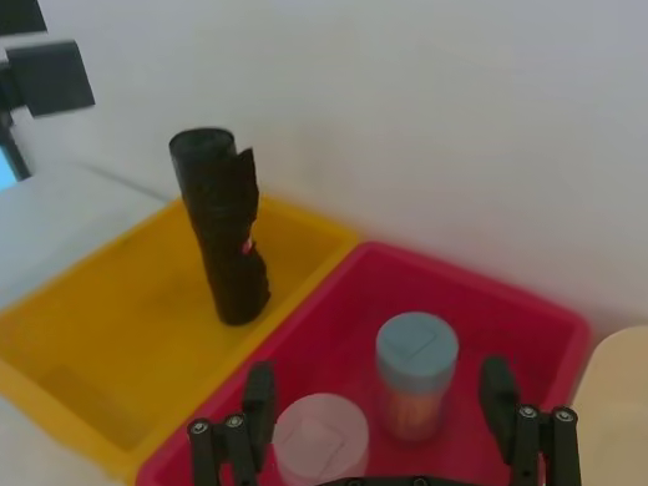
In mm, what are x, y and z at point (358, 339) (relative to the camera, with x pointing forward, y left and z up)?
(408, -29, -81)

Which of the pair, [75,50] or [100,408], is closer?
[75,50]

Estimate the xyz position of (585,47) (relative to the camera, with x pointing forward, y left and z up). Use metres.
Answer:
(0.267, -0.145, 0.109)

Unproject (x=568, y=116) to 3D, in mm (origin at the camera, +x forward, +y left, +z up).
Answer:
(293, -150, 78)

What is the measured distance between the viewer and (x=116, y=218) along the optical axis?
1.944 ft

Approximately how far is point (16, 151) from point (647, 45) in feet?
2.626

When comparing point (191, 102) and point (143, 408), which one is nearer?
point (143, 408)

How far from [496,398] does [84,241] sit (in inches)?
20.75

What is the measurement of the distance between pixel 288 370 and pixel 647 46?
0.954ft

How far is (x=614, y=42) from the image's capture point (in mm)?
256

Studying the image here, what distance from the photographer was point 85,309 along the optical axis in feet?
1.381

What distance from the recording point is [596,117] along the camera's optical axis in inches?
11.12

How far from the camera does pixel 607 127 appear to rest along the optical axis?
0.923ft

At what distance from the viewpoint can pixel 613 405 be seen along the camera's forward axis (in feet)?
1.093

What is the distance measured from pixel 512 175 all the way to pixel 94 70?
18.24 inches

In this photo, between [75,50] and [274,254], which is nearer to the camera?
[75,50]

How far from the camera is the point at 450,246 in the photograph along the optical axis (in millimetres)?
408

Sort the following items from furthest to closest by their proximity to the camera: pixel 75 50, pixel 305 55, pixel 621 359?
1. pixel 305 55
2. pixel 621 359
3. pixel 75 50

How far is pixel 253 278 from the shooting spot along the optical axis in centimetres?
41.9

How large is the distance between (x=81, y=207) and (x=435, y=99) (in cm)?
46.0

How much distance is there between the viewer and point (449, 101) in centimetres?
34.2

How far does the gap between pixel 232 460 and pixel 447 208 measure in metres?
0.299

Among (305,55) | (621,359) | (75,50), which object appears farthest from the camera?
(305,55)
